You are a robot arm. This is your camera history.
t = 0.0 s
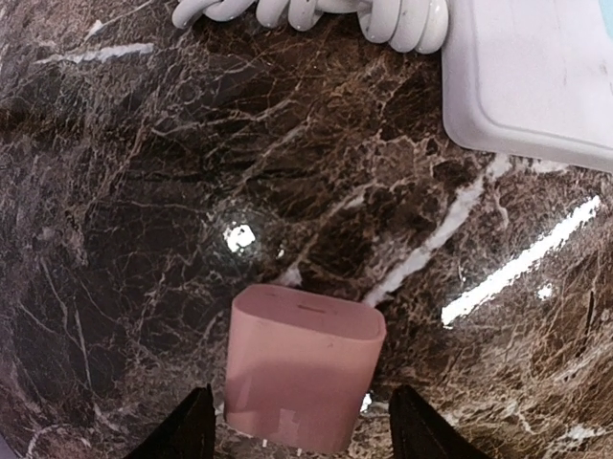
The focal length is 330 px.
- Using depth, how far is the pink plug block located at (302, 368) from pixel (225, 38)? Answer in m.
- 0.108 meters
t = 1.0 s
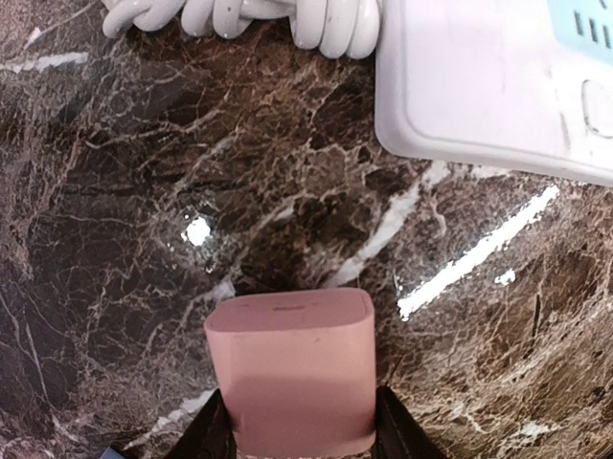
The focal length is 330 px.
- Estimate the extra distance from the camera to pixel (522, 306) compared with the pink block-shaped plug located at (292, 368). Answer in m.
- 0.026 meters
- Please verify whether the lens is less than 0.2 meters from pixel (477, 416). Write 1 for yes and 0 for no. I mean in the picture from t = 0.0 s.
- 1
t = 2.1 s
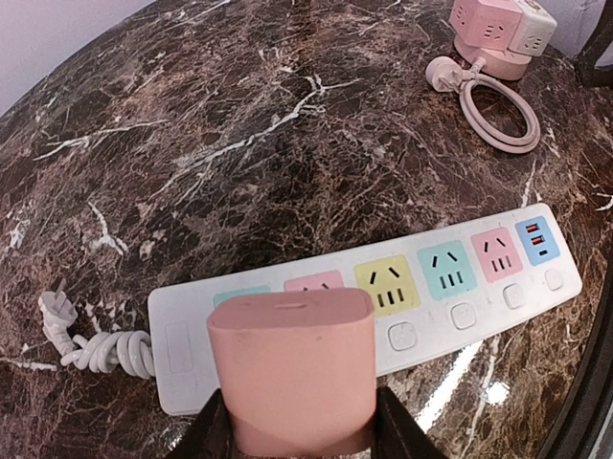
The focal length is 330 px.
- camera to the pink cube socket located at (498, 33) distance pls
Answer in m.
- 0.274 meters
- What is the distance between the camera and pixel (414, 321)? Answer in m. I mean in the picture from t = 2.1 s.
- 0.177 meters
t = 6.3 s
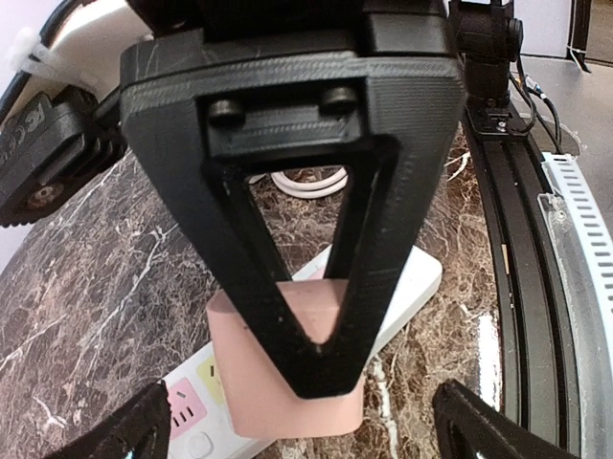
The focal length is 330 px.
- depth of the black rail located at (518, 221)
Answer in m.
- 0.247 meters
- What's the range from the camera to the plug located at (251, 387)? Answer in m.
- 0.081 meters
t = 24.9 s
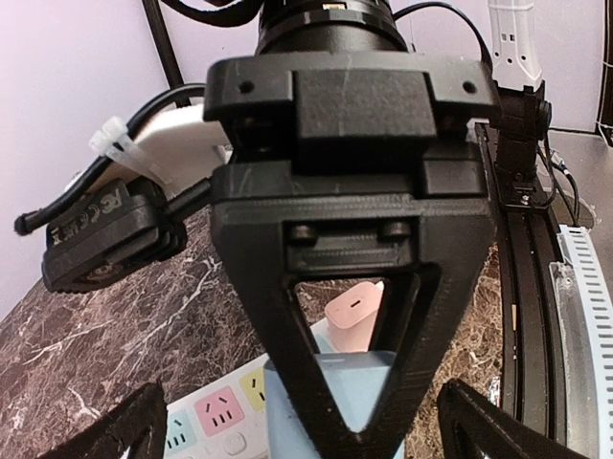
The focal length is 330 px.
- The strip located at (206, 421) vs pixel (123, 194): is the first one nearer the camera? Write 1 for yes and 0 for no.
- 0
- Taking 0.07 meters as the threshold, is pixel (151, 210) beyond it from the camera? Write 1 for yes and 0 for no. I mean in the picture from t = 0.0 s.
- 1
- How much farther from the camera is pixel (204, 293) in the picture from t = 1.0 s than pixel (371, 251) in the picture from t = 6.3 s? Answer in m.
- 0.040 meters
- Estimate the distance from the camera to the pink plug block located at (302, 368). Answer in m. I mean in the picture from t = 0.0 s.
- 0.079 meters
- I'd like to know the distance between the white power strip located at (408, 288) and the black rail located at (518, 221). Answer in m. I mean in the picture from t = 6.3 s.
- 0.138 meters
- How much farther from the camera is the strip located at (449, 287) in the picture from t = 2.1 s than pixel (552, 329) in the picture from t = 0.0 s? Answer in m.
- 0.096 meters
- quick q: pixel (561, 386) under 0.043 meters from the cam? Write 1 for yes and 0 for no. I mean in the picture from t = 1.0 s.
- 0
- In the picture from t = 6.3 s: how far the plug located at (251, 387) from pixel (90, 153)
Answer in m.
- 0.080 meters
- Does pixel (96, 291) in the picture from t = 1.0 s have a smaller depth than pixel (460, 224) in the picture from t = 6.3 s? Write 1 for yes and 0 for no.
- 1
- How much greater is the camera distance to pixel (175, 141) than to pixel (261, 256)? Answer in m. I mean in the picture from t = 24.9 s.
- 0.023 meters
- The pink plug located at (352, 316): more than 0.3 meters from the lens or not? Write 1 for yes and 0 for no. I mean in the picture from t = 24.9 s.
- 0
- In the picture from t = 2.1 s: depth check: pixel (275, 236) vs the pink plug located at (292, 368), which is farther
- Pixel (275, 236)
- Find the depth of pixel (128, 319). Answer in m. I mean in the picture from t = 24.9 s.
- 0.358 meters
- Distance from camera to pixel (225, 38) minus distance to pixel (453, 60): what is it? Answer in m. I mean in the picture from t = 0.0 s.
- 0.030 meters
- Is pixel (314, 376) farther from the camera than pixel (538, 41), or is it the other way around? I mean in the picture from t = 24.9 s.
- Pixel (538, 41)
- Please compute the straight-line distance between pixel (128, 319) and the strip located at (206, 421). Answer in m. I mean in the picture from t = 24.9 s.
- 0.205 meters
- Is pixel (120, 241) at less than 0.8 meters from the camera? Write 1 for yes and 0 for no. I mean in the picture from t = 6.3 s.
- 1
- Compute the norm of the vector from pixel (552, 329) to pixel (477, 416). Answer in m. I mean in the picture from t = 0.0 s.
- 0.043 meters
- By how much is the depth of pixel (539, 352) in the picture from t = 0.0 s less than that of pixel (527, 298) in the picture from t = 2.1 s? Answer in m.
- 0.087 meters
